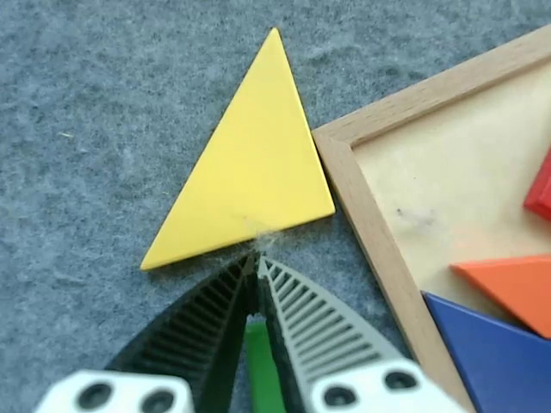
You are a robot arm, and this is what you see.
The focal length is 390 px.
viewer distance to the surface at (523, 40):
13cm
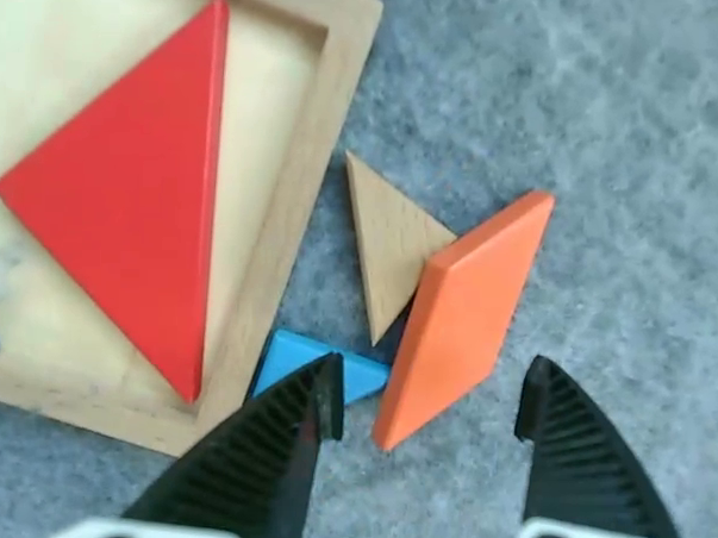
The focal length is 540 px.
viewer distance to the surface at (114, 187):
13cm
